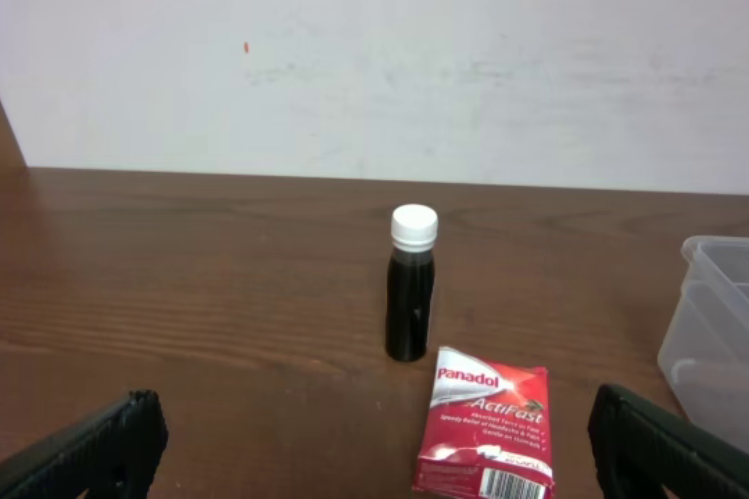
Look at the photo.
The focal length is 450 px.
How far left or right should I steer the arm to line up with the container located at (734,345)?
Answer: 20.7 centimeters right
The white cap located at (414,219): how far in front of the fingers, along the direction the hand points?
Answer: 19.6 centimeters
Check whether the red packet located at (484,455) sits less than 30 centimeters away from the jaw tips.
Answer: Yes
Forward distance along the approach axis, fingertips to the container located at (734,345)?
Answer: 13.1 centimeters
